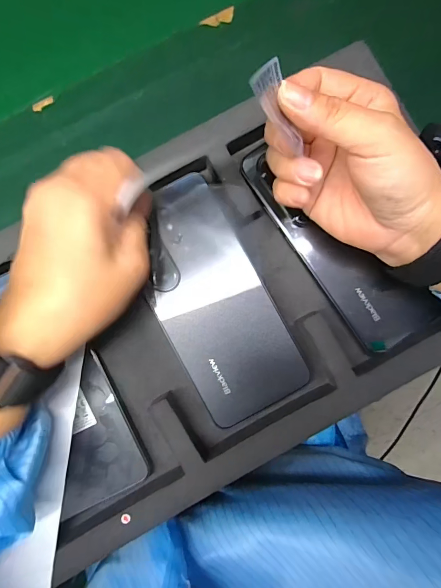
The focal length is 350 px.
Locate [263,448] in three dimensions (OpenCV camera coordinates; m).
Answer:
(0.028, 0.101, 0.222)

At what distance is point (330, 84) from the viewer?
0.188 metres

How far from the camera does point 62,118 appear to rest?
0.337 metres

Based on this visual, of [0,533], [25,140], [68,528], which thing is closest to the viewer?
[0,533]

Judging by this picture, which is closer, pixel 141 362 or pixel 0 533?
pixel 0 533

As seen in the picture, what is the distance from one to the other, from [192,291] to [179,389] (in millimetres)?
71

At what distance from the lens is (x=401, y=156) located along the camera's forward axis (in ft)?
0.562

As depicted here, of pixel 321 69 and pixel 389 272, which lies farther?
pixel 389 272

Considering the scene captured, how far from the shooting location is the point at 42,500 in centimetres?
21.5

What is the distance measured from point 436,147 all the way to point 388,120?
62 mm

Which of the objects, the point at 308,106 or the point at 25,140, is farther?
the point at 25,140

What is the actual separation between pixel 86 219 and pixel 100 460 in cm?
16.5

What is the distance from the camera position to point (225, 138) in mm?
237

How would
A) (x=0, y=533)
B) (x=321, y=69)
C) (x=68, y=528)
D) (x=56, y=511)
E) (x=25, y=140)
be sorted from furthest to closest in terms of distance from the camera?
(x=25, y=140) → (x=68, y=528) → (x=56, y=511) → (x=321, y=69) → (x=0, y=533)

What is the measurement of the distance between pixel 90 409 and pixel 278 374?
0.134m

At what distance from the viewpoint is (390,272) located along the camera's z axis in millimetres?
233

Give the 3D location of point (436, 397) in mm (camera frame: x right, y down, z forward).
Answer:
(653, 314, 1038)

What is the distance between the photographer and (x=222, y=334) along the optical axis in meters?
0.248

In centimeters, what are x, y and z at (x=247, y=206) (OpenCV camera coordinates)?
(1.8, -6.0, 24.1)

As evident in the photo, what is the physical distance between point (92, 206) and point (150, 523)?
0.199 m

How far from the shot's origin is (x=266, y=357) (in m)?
0.247

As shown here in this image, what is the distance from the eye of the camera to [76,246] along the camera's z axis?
0.550ft

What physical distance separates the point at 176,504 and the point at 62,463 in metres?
0.078
